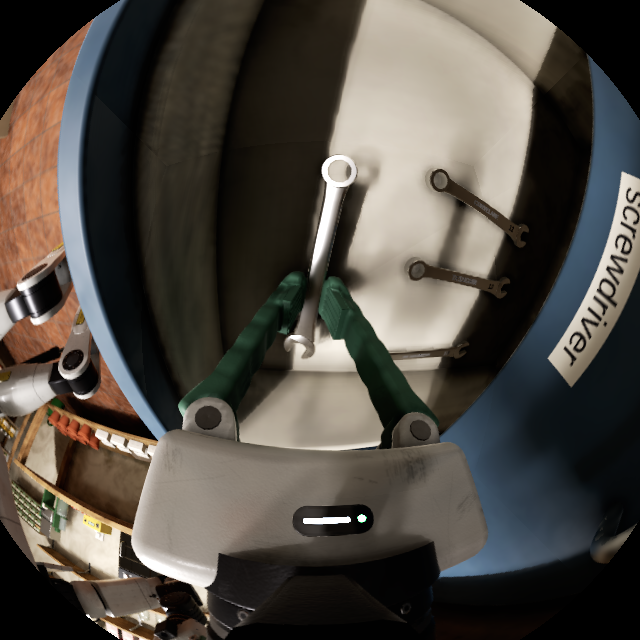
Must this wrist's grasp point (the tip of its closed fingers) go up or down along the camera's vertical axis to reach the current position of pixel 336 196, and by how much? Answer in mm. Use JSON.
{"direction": "up", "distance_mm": 55}

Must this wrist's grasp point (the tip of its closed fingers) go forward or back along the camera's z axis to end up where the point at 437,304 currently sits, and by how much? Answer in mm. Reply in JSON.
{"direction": "forward", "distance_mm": 54}

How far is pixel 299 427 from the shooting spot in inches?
7.82

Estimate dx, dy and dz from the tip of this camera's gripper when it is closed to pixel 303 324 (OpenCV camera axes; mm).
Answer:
(-8, 25, 14)

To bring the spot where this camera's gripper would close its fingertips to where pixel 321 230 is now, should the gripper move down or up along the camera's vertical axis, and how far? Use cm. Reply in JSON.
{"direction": "up", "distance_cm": 3.7}

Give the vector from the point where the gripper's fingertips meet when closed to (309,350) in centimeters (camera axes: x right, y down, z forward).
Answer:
(-0.4, 4.9, 3.0)

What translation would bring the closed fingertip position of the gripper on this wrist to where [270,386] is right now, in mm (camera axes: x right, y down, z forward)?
(-48, 92, 57)

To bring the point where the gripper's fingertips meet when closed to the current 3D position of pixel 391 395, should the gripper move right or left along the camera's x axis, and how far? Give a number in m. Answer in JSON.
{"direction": "right", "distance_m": 0.037}

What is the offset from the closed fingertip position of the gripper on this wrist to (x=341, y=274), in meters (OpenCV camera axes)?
(0.024, -0.019, 0.020)

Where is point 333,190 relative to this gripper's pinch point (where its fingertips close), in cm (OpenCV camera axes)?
(1.4, -5.8, -5.2)

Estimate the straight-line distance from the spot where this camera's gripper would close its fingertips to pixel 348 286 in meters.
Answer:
0.043

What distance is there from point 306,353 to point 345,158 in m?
0.162

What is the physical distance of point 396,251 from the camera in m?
0.188

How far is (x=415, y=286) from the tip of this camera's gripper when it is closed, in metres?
0.108

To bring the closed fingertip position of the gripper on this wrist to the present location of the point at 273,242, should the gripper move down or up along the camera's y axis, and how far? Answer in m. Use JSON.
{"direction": "up", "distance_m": 0.040}

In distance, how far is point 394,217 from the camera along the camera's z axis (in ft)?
0.555

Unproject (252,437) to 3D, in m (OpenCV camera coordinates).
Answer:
(-0.061, 0.106, 0.180)

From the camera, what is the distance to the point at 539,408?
0.068m
